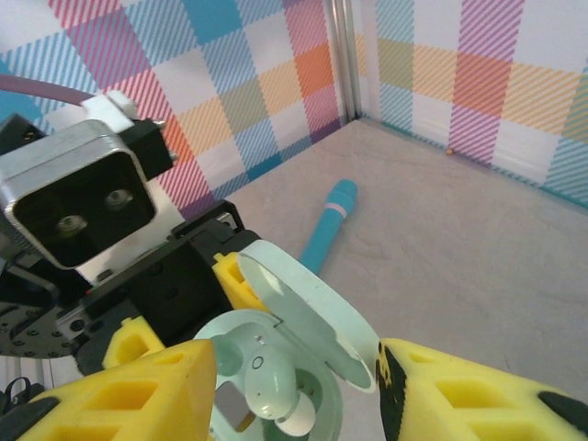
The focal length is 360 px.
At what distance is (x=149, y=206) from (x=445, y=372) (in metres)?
0.116

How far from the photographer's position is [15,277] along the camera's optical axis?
8.59 inches

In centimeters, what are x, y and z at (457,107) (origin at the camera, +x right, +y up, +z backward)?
(28.7, 19.7, -61.6)

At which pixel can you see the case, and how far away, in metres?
(239, 367), 0.122 metres

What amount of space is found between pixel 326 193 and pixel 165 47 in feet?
1.169

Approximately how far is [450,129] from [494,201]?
0.176 metres

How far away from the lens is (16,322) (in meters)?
0.232

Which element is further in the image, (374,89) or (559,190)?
(374,89)

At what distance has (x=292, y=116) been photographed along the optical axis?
779 mm

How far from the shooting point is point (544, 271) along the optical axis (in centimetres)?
44.6

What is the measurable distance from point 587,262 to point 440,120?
33.4 cm

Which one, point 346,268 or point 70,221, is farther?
point 346,268

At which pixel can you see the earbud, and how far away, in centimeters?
(271, 381), 10.7 centimeters

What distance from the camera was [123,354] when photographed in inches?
5.18

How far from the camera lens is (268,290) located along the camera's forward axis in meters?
0.130

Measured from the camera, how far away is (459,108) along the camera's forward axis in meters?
0.613

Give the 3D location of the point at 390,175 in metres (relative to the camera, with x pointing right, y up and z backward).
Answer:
(0.180, 0.081, -0.640)

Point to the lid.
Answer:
(310, 310)

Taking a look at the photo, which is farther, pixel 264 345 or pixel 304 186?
pixel 304 186

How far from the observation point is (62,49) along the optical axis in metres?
0.499
